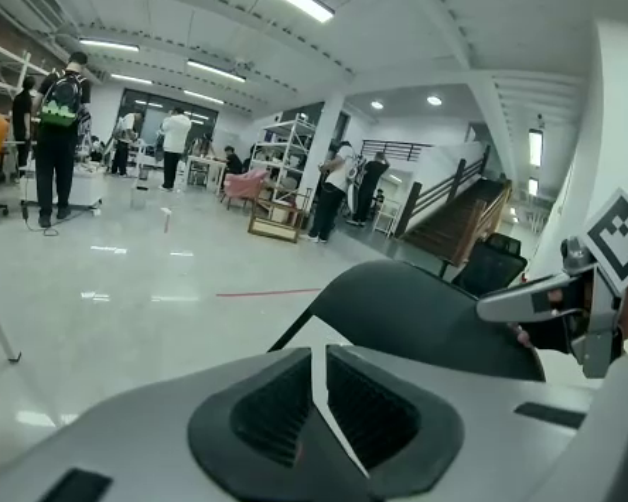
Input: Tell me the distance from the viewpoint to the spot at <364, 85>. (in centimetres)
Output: Approximately 286.8 centimetres.
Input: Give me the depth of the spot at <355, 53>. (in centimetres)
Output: The camera is 232.9 centimetres from the spot at <355, 53>.
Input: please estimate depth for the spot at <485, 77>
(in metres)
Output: That's 1.509 metres.
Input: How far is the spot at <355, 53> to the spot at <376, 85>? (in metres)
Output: roughly 0.594 metres
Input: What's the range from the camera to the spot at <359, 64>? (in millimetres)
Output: I'd estimate 2595 millimetres.
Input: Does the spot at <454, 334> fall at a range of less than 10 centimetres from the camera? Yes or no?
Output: No.
